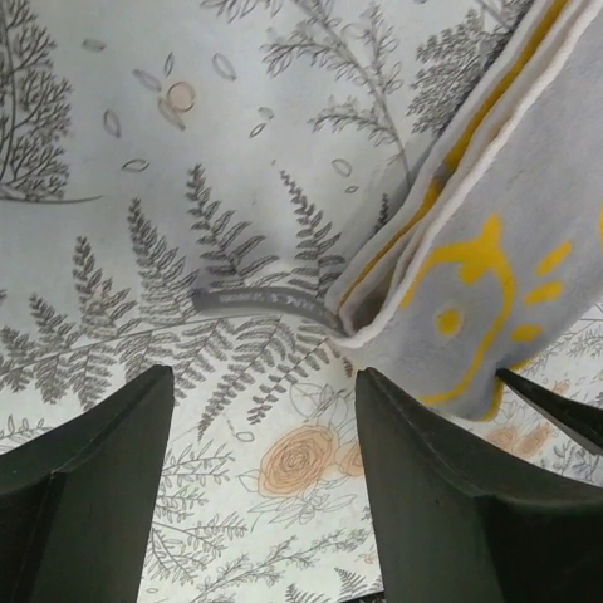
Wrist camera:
closer to fingertips, the grey tag vs the towel at <486, 269>: grey tag
